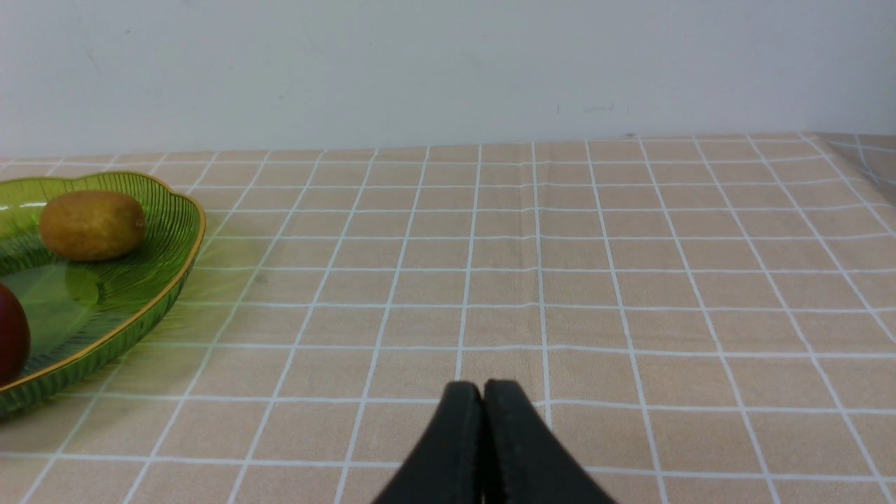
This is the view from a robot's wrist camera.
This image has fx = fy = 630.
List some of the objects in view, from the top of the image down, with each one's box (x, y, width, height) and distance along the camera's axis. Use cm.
1. green bowl: [0, 172, 206, 244], 39.2 cm
2. brown potato: [39, 190, 107, 72], 41.9 cm
3. dark red fruit: [0, 284, 31, 102], 33.1 cm

